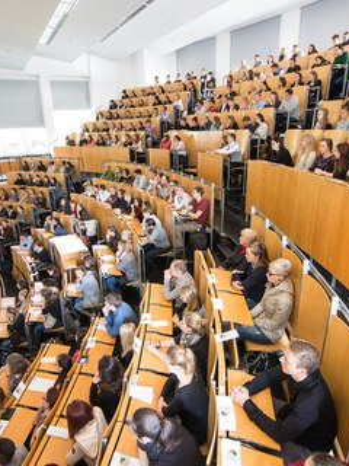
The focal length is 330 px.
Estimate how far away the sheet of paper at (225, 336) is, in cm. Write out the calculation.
Edges: (215, 340), (238, 333)
Actual span ≈ 17.1 cm
Span in the image = √((238 - 215)² + (340 - 333)²) = 24 px
Depth = focal length · actual span / span in the image = 330 · 17.1 / 24 = 235.1 cm
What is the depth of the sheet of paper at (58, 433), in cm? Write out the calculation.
Edges: (46, 430), (68, 434)
Actual span ≈ 19.1 cm
Span in the image = √((68 - 46)² + (434 - 430)²) = 22 px
Depth = focal length · actual span / span in the image = 330 · 19.1 / 22 = 286.5 cm
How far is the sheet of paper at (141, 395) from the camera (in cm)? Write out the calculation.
Edges: (128, 390), (154, 396)
Actual span ≈ 20.6 cm
Span in the image = √((154 - 128)² + (396 - 390)²) = 27 px
Depth = focal length · actual span / span in the image = 330 · 20.6 / 27 = 251.8 cm
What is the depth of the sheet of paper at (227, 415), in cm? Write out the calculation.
Edges: (224, 395), (228, 432)
Actual span ≈ 20.9 cm
Span in the image = √((228 - 224)² + (432 - 395)²) = 37 px
Depth = focal length · actual span / span in the image = 330 · 20.9 / 37 = 186.4 cm
